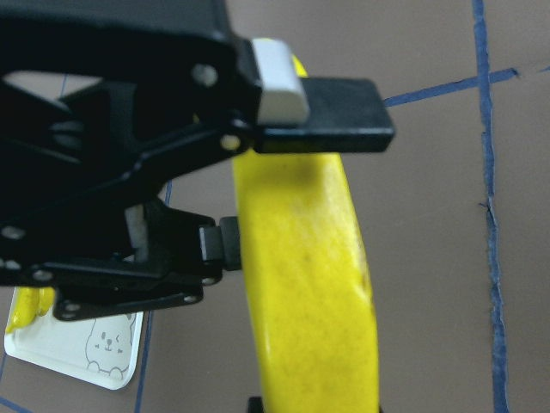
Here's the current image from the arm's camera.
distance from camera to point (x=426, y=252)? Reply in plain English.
The distance from the camera to point (x=426, y=252) is 0.333 m.
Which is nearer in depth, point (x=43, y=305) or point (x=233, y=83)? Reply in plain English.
Between point (x=43, y=305) and point (x=233, y=83), the one more in the foreground is point (x=233, y=83).
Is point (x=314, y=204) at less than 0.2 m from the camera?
Yes
